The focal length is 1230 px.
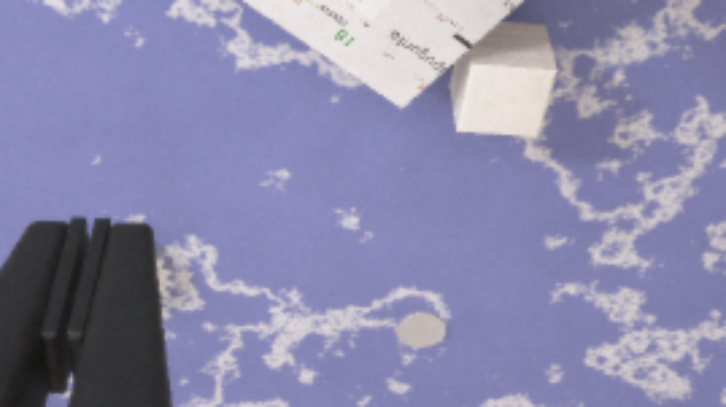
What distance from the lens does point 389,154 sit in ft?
1.53

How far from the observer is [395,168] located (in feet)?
1.55

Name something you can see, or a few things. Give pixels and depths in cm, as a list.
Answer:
- coin [422,330]: 53.3 cm
- block [506,82]: 40.9 cm

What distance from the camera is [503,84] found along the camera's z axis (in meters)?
0.41

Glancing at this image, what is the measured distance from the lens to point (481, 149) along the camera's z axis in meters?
0.47
